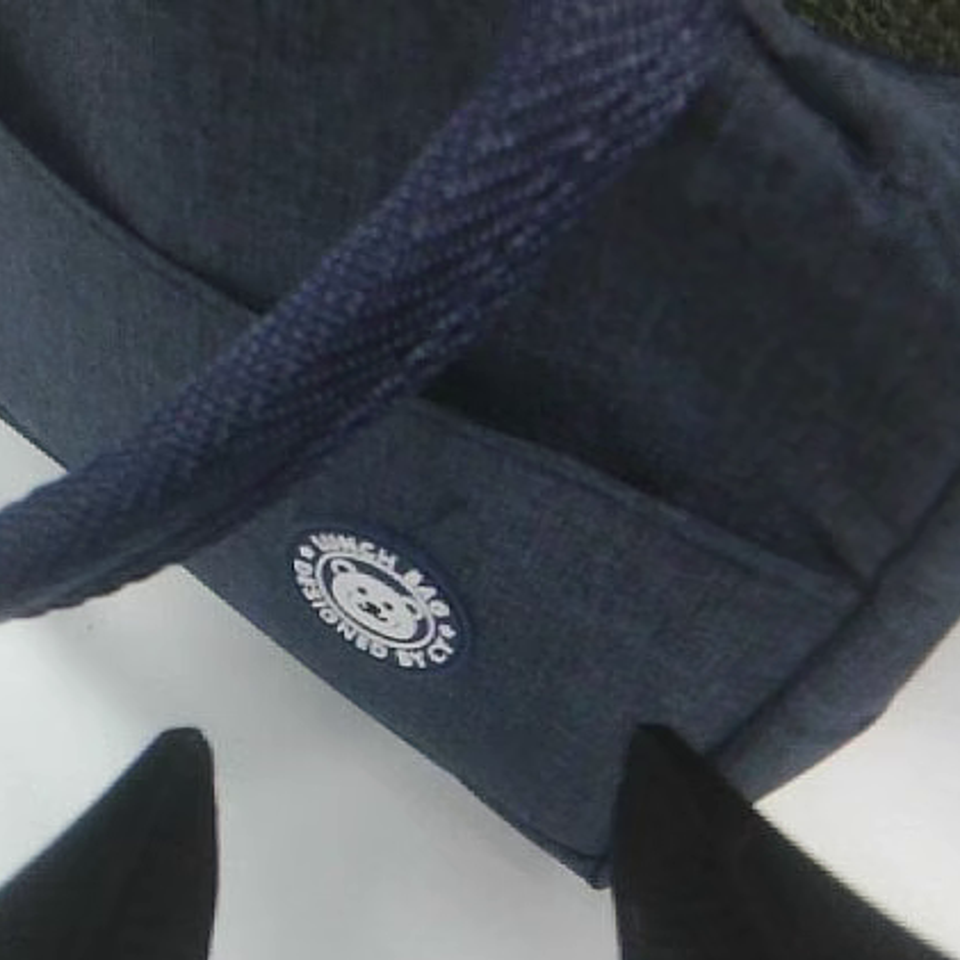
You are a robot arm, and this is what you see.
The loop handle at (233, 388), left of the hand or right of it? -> Left.
